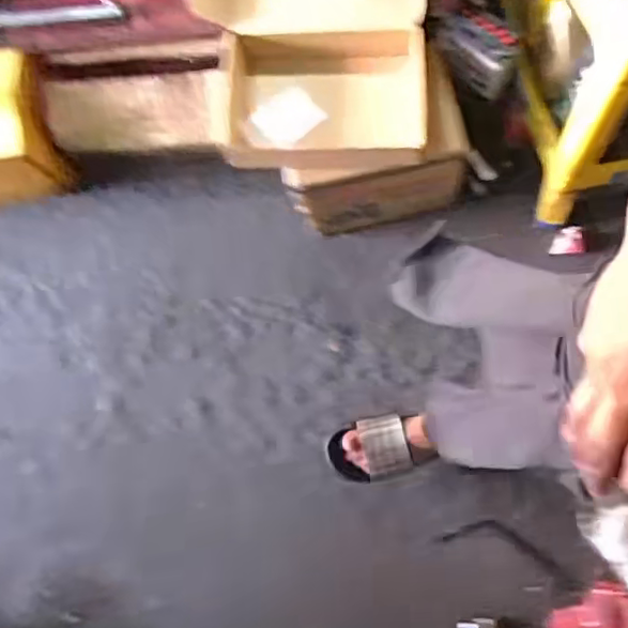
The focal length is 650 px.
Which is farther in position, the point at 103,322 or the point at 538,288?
the point at 103,322

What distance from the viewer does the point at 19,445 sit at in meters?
1.318

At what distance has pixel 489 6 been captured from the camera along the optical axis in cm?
102.6

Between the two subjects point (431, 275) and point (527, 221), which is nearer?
point (431, 275)

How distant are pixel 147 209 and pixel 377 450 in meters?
0.655

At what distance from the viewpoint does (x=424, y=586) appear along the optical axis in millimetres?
1196

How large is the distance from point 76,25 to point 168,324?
22.98 inches

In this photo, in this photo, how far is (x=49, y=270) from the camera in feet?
4.430

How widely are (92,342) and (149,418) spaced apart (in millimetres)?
193

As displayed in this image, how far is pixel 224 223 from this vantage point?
4.529 feet

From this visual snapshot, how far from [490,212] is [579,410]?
0.996 meters

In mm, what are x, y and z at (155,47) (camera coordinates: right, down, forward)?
(-287, -507, 1266)

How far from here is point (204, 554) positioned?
1.285 metres

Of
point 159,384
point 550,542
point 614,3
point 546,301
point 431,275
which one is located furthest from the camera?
point 159,384

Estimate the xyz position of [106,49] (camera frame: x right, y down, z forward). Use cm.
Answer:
(-37.4, -49.6, 126.3)

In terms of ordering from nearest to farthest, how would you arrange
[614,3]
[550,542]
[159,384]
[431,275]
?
[431,275] → [614,3] → [550,542] → [159,384]

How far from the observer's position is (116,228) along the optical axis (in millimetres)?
1327

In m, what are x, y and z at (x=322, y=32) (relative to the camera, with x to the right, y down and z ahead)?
(0.021, -0.458, 1.038)

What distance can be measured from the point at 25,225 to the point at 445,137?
856 mm

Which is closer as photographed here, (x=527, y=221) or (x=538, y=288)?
(x=538, y=288)

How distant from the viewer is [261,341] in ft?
4.187

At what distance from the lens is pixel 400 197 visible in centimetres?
120.3

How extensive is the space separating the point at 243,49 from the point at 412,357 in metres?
0.625
